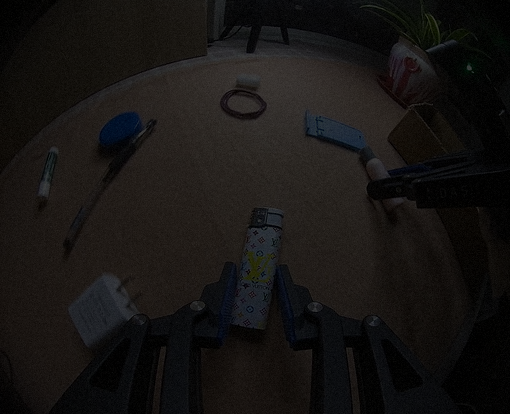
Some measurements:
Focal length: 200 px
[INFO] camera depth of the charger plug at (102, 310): 82 mm.
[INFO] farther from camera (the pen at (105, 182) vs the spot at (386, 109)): The spot at (386, 109).
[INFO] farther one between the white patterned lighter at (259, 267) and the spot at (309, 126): The spot at (309, 126).
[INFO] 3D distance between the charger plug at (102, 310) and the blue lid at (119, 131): 161 mm.
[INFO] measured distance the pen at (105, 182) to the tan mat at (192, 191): 86 mm.
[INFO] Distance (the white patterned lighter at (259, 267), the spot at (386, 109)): 349 mm.
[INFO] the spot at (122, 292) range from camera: 102 mm.
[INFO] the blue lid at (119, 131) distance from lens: 145 mm.
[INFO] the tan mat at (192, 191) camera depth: 144 mm.
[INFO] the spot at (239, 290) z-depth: 113 mm.
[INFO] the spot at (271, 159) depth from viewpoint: 166 mm.
